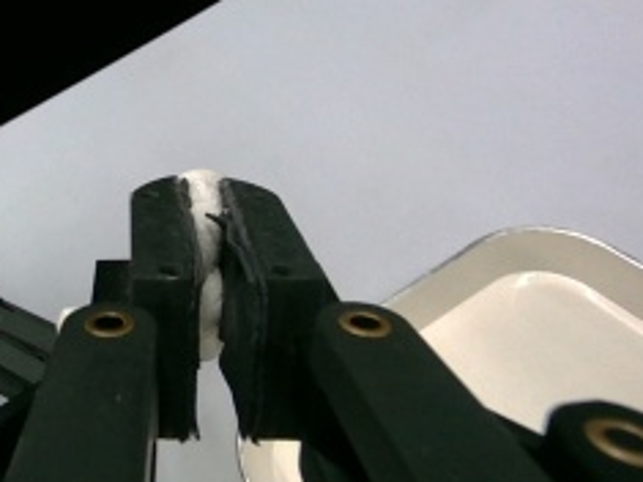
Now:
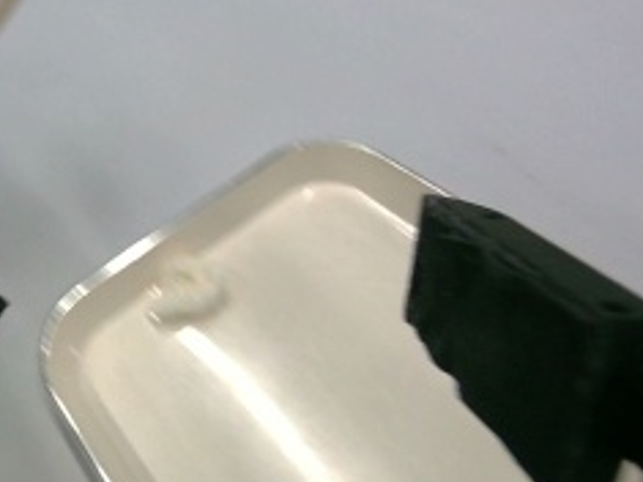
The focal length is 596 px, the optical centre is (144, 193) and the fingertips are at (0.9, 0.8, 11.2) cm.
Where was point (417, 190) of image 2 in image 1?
out of view
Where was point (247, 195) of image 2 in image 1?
[449, 282]
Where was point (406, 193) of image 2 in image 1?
out of view
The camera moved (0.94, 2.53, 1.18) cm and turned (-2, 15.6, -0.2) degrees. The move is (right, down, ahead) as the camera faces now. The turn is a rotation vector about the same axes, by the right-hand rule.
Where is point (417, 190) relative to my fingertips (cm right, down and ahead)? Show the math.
Same point in image 1: out of view, so can't triangulate
Depth ~ 21.5 cm
Right of the camera = (x - centre x) * depth / focal length = (417 - 144) * 21.5 / 596 = 9.8 cm
Down from the camera = (y - centre y) * depth / focal length = (190 - 193) * 21.5 / 596 = -0.1 cm
Offset = (right, down, depth) - fingertips = (9.8, -0.1, 21.5) - (0.9, 0.8, 11.2) = (8.9, -0.9, 10.3) cm
Between the fingers? no
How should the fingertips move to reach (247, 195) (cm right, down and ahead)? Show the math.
Same point in image 1: (449, 282)
Lens distortion: small
With the camera's turn undone = (449, 282) rotated by (2, -15.6, 0.2) degrees = (264, 254)
Disparity in y = 254 - 195 = 59 px
Pixels from centre = 254 - 193 = 61 px
Depth = (focal length * move down - pixels from centre * move ahead) / disparity = (596 * 2.53 - 61 * 1.18) / 59 = (1507.88 - 71.98) / 59 = 1435.9 / 59 = 24.3 cm
Right of the camera = (x - centre x) * depth / focal length = (247 - 144) * 24.3 / 596 = 4.2 cm
Down from the camera = (y - centre y) * depth / focal length = (195 - 193) * 24.3 / 596 = 0.1 cm
Offset = (right, down, depth) - fingertips = (4.2, 0.1, 24.3) - (0.9, 0.8, 11.2) = (3.3, -0.7, 13.1) cm
Between the fingers? no
